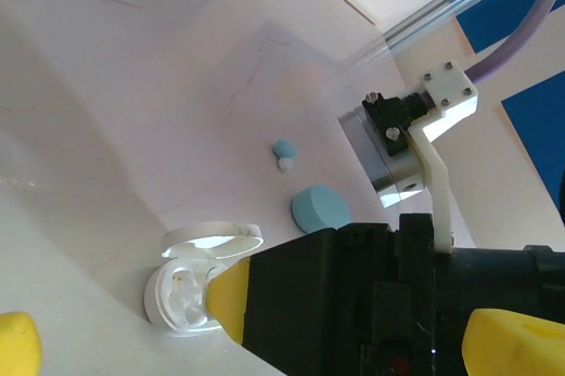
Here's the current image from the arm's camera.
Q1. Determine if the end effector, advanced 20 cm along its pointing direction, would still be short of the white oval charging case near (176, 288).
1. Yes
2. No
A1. 2. No

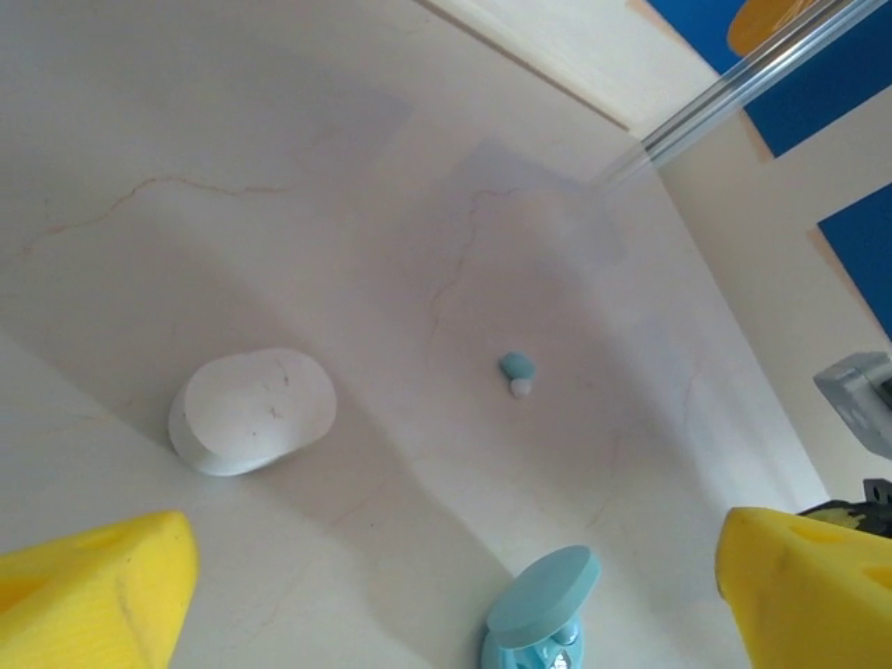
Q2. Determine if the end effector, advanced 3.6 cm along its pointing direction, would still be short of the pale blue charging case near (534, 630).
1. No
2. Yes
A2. 2. Yes

